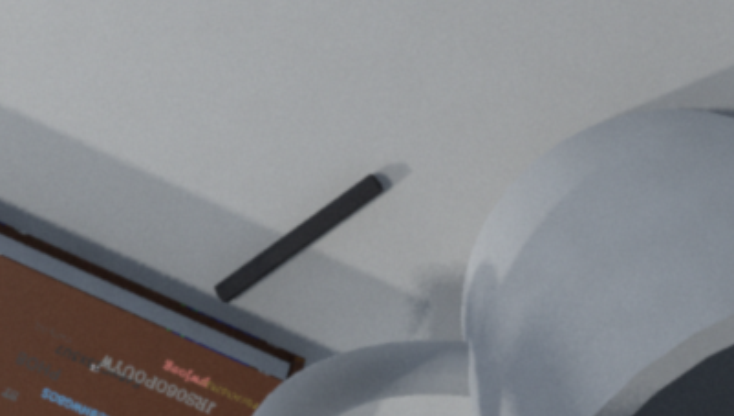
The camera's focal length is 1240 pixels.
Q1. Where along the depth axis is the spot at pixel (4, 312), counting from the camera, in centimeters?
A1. Roughly 23.4 cm.

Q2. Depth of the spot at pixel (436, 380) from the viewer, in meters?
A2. Close to 0.218 m.

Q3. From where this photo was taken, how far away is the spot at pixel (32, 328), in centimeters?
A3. 23.4 cm or so.

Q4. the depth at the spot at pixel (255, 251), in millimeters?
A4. Estimated at 247 mm.

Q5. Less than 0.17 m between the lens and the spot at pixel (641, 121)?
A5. No

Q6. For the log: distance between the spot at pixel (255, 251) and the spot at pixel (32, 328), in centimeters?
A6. My estimate is 4.4 cm.

